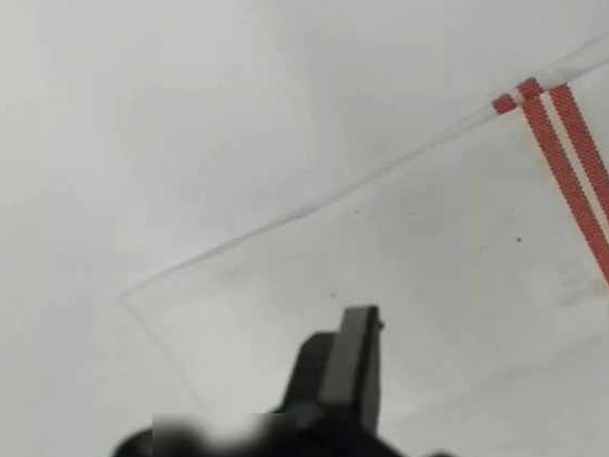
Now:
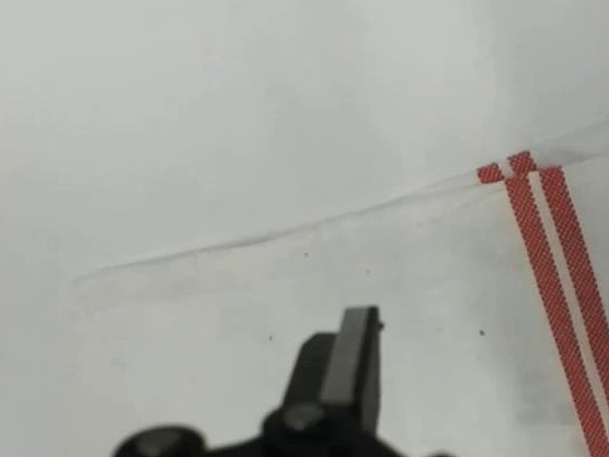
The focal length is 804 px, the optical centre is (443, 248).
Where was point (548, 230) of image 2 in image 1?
[562, 139]
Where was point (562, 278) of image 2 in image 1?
[580, 176]
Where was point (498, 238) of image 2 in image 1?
[521, 155]
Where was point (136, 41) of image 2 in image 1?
[152, 55]
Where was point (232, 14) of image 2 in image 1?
[246, 12]
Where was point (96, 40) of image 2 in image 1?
[110, 62]
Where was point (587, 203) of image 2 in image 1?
[591, 109]
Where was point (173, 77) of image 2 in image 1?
[196, 81]
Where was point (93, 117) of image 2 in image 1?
[118, 135]
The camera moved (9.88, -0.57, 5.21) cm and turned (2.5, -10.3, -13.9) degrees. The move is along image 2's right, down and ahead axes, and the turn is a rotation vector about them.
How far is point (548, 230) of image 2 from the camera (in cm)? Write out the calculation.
In image 1: (562, 139)
Lens distortion: small
Without the rotation = (562, 139) rotated by (-2.5, 10.3, 13.9) degrees = (733, 221)
Shift in x = 733 - 548 = 185 px
Pixels from centre = 733 - 443 = 290 px
Depth = (focal length * move right - pixels from centre * move ahead) / shift = (804 * 9.88 - 290 * 5.21) / 185 = (7943.52 - 1510.9) / 185 = 6432.62 / 185 = 34.8 cm
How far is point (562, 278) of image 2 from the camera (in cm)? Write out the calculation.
In image 1: (580, 176)
Lens distortion: small
Without the rotation = (580, 176) rotated by (-2.5, 10.3, 13.9) degrees = (743, 263)
Shift in x = 743 - 562 = 181 px
Pixels from centre = 743 - 443 = 300 px
Depth = (focal length * move right - pixels from centre * move ahead) / shift = (804 * 9.88 - 300 * 5.21) / 181 = (7943.52 - 1563) / 181 = 6380.52 / 181 = 35.3 cm
